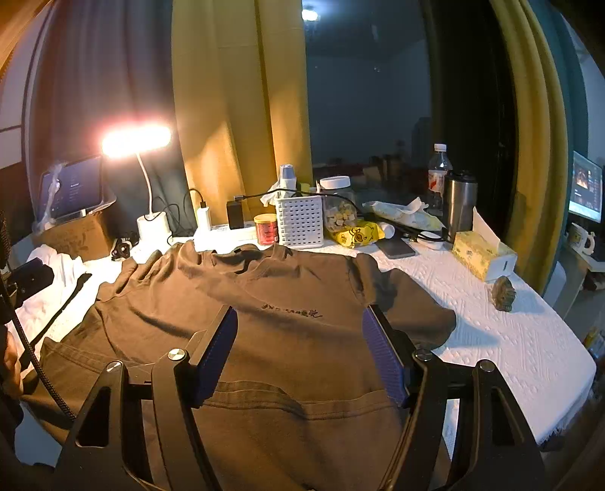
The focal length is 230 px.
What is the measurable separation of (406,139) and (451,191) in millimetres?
443

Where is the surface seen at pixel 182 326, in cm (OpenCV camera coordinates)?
(-16.8, 11.4, 28.9)

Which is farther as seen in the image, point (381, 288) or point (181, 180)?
point (181, 180)

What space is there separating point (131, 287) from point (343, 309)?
38.8cm

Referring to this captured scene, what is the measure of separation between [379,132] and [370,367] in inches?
29.88

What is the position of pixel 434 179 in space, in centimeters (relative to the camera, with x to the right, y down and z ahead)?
(33.8, -16.7, 49.5)

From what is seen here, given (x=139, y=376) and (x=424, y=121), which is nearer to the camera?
(x=139, y=376)

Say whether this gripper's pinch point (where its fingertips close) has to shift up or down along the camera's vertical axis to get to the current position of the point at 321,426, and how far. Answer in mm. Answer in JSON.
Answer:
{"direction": "down", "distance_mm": 126}

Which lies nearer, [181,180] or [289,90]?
[289,90]

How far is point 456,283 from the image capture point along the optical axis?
0.336m

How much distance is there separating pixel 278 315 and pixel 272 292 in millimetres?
61

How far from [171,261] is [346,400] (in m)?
0.422

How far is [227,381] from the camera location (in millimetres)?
213

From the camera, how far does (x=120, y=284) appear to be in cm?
36.1

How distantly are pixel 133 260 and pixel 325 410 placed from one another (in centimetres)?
51.1

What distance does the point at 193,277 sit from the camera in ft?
1.312

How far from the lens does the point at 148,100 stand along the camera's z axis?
40.6cm

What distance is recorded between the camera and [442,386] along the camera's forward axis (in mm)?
53

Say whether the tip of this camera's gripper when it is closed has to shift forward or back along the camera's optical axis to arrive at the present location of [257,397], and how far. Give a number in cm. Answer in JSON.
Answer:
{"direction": "forward", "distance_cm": 4.8}

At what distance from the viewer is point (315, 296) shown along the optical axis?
0.346m

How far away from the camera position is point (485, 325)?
0.238m

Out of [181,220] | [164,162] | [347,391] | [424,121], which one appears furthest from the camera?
[424,121]

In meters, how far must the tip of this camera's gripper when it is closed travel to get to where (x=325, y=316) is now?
0.187

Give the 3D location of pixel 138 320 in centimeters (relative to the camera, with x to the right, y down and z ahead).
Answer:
(-25.6, 11.8, 29.2)

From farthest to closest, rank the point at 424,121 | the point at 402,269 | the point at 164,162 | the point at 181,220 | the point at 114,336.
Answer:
1. the point at 424,121
2. the point at 181,220
3. the point at 164,162
4. the point at 402,269
5. the point at 114,336

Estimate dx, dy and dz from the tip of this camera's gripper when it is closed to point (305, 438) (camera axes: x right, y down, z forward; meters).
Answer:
(0.004, 0.131, 0.024)

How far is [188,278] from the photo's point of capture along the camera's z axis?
0.402 metres
